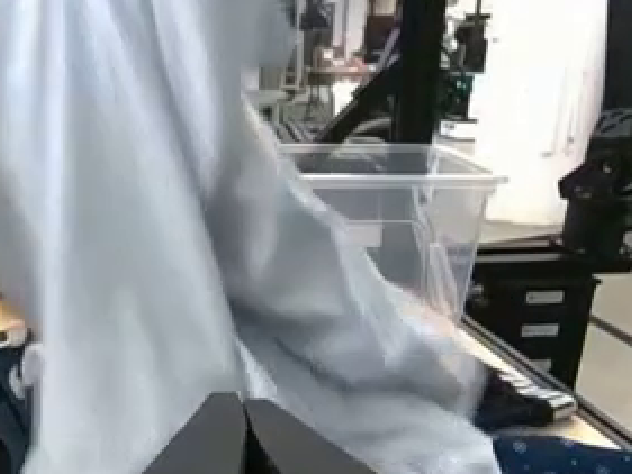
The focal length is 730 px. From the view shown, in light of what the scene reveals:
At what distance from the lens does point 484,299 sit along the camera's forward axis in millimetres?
1104

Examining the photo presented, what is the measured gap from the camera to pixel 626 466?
393 mm

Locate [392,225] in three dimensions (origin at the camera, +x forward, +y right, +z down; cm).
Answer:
(73.1, 6.9, -0.9)

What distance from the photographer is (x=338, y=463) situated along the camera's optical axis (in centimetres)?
8.1

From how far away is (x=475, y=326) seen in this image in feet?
2.728

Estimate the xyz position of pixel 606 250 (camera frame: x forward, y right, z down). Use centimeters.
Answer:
(113.0, 40.2, 2.3)

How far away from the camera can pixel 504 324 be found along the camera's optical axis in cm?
113.5

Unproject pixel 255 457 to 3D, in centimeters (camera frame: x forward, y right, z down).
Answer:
(8.9, -0.8, 2.7)

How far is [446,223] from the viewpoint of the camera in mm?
747

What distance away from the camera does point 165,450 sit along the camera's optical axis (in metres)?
0.082

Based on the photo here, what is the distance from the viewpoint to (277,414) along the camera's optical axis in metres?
0.098

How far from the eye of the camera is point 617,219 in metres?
1.115
